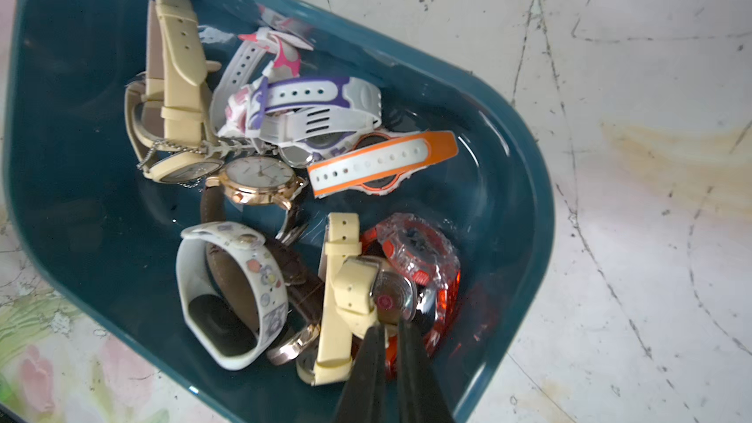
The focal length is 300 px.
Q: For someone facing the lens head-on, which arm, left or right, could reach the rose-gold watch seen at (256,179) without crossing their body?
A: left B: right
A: B
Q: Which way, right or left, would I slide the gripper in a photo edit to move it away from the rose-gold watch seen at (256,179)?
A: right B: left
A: A
